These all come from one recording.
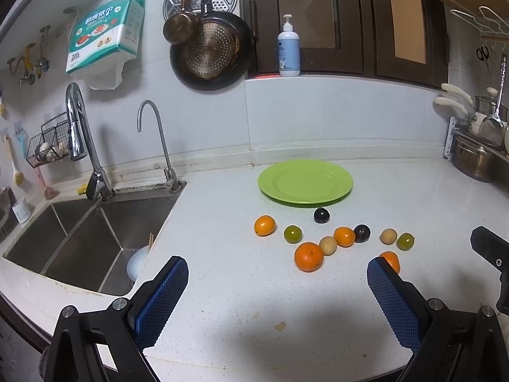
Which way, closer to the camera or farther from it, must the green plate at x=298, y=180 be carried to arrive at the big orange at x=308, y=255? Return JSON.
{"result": "closer"}

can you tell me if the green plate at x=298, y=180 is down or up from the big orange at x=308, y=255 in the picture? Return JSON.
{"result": "up"}

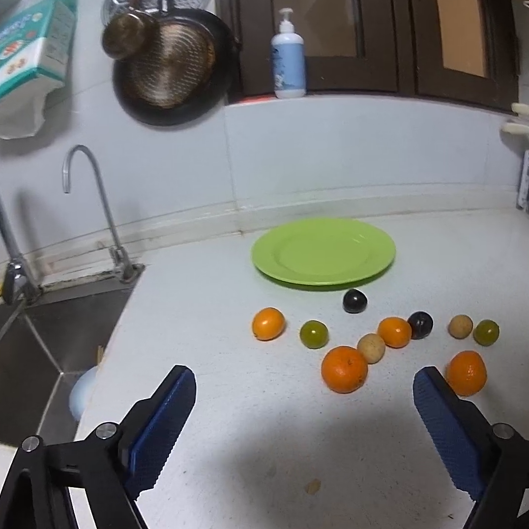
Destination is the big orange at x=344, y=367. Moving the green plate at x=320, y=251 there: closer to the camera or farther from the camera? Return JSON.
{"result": "closer"}

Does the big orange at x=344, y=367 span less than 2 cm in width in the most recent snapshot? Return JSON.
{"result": false}

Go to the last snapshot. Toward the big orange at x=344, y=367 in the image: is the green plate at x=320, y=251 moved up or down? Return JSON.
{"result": "down"}

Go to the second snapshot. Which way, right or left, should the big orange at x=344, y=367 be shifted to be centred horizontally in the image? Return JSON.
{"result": "left"}

